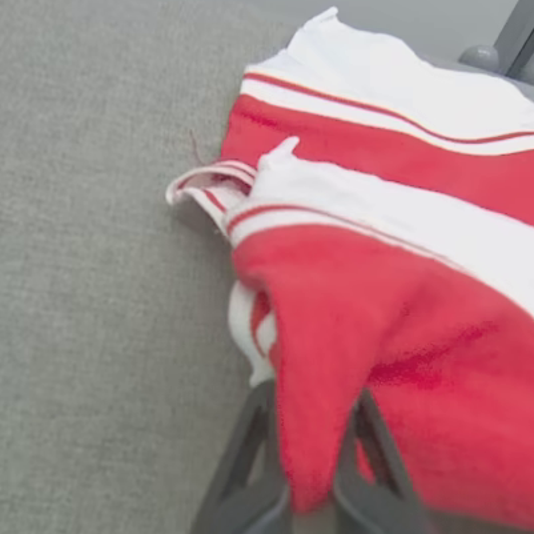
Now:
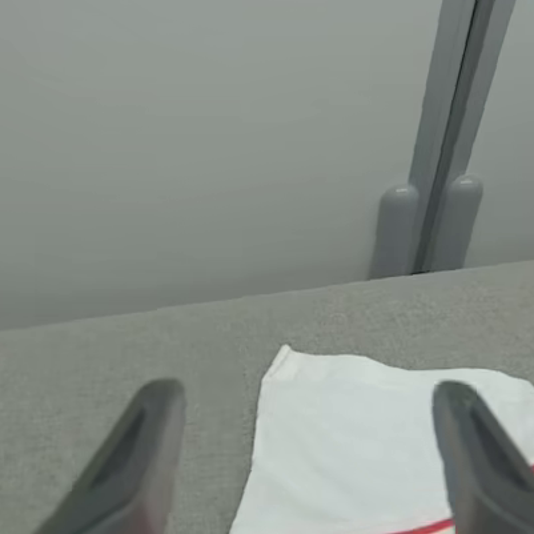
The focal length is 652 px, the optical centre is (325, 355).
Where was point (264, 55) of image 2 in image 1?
out of view
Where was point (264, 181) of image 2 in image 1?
out of view
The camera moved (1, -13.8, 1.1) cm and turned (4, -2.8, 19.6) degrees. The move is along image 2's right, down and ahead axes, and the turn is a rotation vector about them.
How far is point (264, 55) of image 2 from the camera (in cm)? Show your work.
Same point in image 1: out of view, so can't triangulate
Depth ≈ 52.4 cm
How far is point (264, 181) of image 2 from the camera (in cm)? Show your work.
Same point in image 1: out of view, so can't triangulate
Depth ≈ 61.5 cm
